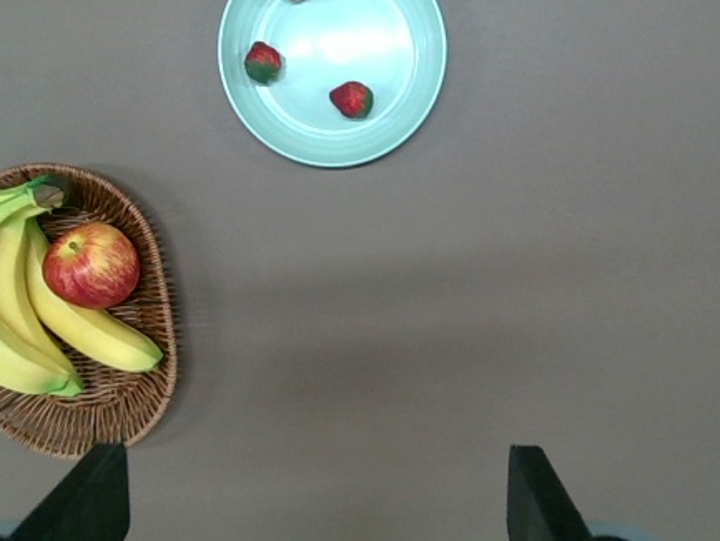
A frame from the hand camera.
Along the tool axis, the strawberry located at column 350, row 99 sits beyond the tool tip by 15.9 inches.
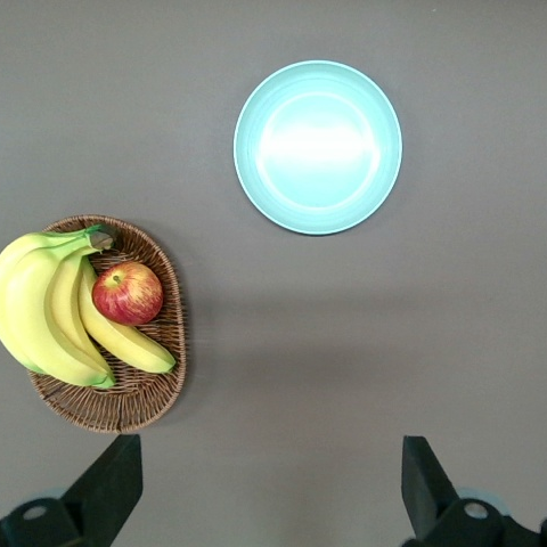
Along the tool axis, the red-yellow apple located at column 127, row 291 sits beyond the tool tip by 13.2 inches.
